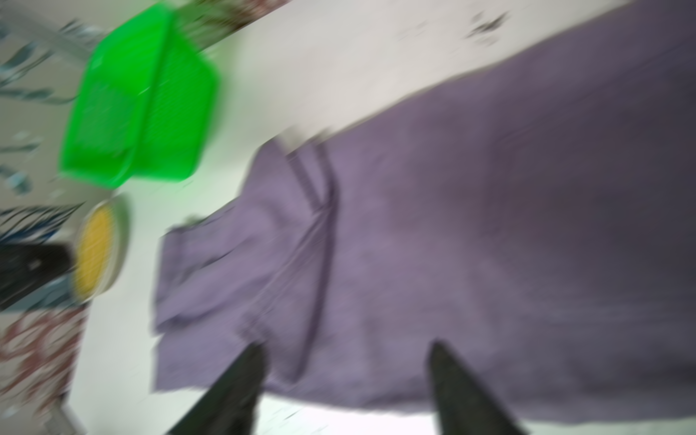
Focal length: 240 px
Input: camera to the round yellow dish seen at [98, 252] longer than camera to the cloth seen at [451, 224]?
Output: Yes.
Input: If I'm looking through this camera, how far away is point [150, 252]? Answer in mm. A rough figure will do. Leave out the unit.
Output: 442
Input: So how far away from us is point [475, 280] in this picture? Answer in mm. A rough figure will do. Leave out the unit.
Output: 179
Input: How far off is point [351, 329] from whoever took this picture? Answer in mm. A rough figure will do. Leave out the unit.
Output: 215
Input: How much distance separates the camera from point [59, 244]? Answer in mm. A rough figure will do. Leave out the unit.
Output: 155
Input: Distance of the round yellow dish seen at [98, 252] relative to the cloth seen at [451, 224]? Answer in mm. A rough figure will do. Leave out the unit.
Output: 716
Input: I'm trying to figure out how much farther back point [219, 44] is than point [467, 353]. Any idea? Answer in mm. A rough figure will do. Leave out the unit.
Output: 281
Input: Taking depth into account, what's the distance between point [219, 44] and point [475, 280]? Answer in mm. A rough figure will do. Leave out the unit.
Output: 546
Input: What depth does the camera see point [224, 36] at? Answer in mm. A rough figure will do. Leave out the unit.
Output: 487
